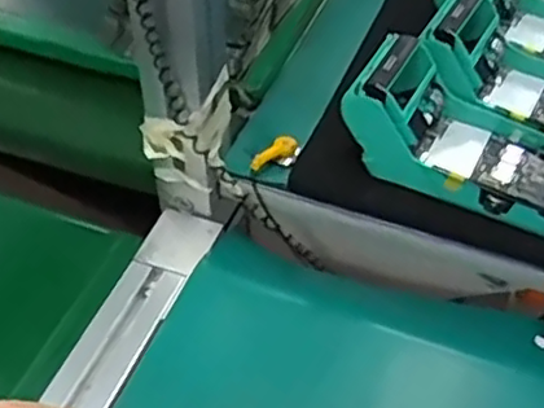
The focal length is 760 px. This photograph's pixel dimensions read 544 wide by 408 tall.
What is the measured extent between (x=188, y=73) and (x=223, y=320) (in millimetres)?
175

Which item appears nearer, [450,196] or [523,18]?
[450,196]

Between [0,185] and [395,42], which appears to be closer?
[395,42]

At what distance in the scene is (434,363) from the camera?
0.49 metres

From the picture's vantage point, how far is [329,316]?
506mm

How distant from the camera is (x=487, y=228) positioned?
488mm

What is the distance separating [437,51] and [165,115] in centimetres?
18.6

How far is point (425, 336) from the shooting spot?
19.23 inches

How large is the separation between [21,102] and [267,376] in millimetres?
308

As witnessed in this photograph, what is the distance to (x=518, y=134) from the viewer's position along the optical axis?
0.52m

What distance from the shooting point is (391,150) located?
49.1 centimetres

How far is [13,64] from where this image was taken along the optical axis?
657 mm

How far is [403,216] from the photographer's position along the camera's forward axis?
501 mm

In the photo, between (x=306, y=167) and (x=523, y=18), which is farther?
(x=523, y=18)

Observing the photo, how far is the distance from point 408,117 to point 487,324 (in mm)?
145

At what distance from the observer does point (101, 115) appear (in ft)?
2.00

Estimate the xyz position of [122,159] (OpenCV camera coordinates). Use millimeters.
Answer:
(-115, -32, 598)

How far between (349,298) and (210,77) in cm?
17.2

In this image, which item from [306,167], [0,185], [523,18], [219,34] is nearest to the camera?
[219,34]

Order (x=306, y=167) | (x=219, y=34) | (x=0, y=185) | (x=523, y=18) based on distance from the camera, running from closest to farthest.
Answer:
(x=219, y=34) → (x=306, y=167) → (x=523, y=18) → (x=0, y=185)

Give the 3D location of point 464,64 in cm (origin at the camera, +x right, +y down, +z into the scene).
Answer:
(13.0, -9.2, 52.2)

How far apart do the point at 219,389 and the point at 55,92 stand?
27.9cm

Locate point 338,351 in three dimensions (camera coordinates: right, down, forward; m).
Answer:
(0.047, 0.103, 0.515)
